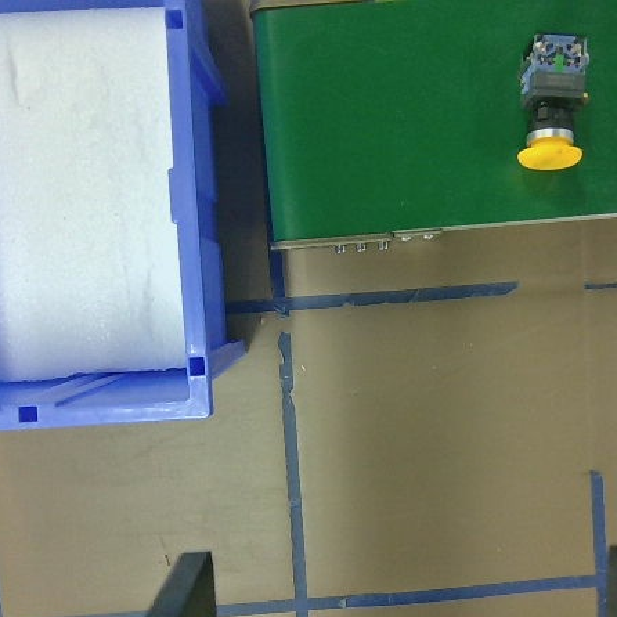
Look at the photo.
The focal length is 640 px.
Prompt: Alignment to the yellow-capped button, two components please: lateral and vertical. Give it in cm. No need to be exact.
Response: right: 11 / up: 15

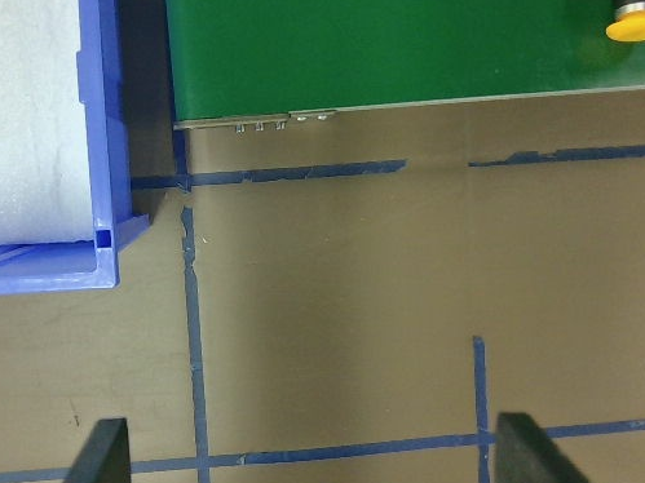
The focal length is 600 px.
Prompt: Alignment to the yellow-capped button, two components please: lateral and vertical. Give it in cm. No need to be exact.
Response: right: 25 / up: 16

